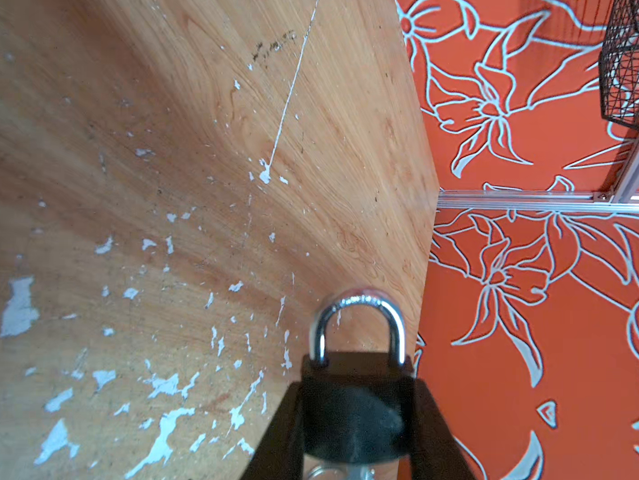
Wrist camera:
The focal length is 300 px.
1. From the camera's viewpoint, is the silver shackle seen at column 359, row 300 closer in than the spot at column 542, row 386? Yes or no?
Yes
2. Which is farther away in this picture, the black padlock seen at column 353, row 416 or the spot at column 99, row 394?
spot at column 99, row 394
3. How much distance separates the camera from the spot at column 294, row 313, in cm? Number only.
27.0
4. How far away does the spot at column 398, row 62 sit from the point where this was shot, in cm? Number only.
44.6
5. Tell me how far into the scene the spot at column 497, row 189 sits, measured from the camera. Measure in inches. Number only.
28.9
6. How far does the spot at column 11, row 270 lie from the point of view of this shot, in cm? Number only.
12.4
